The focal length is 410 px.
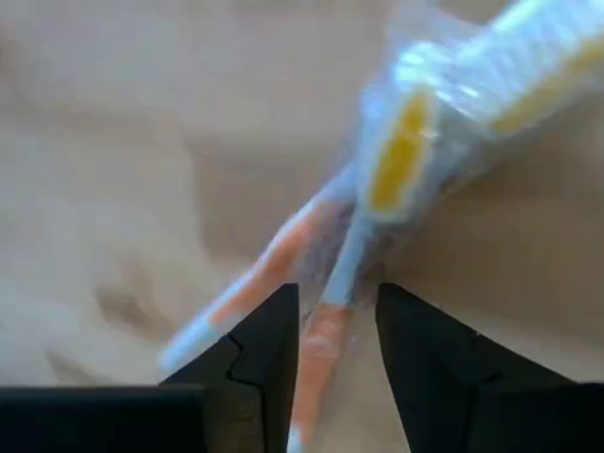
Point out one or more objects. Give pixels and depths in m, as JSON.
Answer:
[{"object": "orange handle", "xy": [320, 359], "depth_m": 0.118}]

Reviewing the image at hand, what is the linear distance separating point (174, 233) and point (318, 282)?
5.3 centimetres

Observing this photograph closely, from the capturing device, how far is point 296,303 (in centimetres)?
9.0

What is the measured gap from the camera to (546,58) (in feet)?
0.240

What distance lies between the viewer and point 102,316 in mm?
168

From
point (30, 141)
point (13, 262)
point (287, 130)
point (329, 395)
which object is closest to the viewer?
point (287, 130)

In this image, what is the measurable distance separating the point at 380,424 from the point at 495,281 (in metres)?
0.058

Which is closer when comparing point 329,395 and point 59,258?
point 329,395

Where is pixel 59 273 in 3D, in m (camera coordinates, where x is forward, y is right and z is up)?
(0.172, -0.102, -0.020)

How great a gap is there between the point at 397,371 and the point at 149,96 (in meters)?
0.101

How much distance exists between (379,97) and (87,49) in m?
0.094

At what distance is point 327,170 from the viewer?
0.102 metres

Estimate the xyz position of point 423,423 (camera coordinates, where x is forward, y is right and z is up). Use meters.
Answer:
(0.076, 0.023, -0.037)

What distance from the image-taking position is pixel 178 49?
0.363ft

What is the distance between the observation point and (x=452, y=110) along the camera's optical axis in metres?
0.081

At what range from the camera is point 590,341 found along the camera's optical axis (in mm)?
87

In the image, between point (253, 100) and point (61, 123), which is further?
point (61, 123)

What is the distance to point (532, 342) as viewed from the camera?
0.093m
